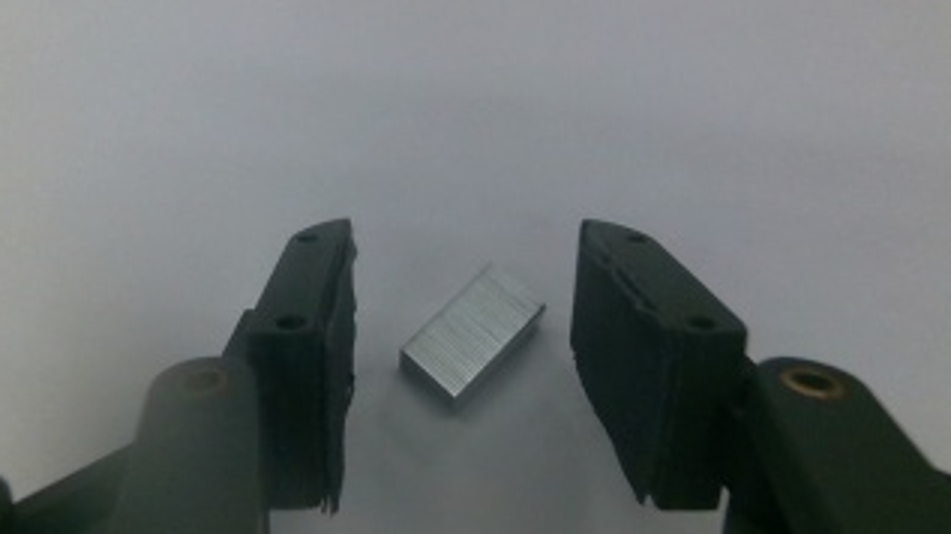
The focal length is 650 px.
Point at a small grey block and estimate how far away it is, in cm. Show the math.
Position in the image: (481, 328)
Endpoints: (423, 382), (523, 287)
Span in the image = sqrt((523 - 423)^2 + (382 - 287)^2) = 138 px
Actual span ≈ 2.4 cm
Distance = focal length * actual span / span in the image = 650 * 2.4 / 138 = 11.3 cm
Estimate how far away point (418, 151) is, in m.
0.144
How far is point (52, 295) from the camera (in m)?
0.122
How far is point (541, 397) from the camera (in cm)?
11.3
